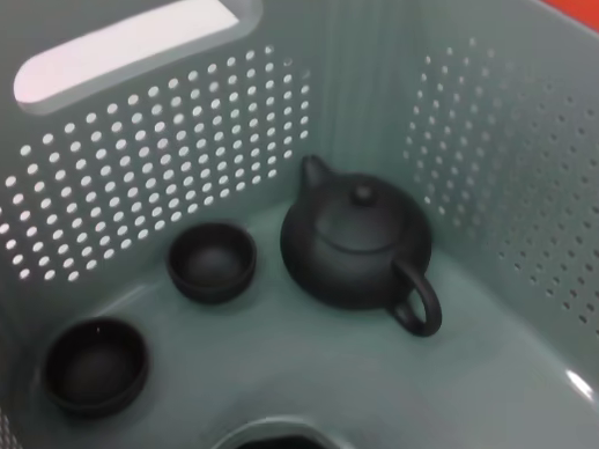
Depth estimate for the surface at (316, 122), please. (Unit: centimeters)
39.3
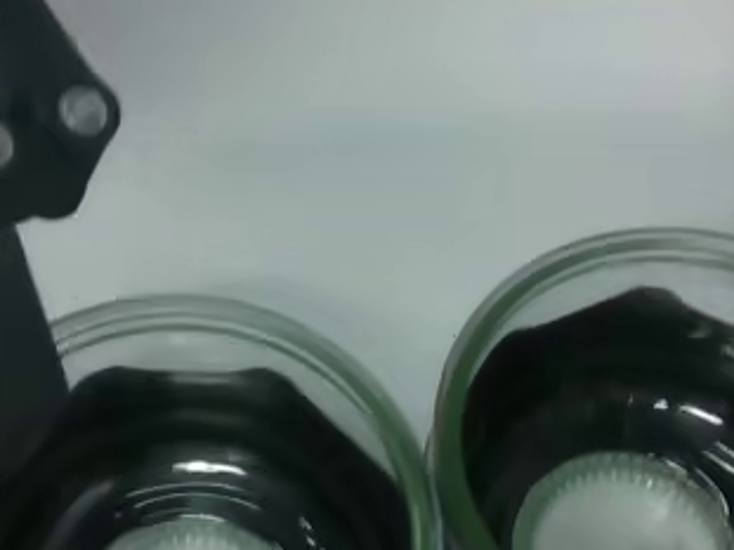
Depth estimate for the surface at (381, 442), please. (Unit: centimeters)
21.1
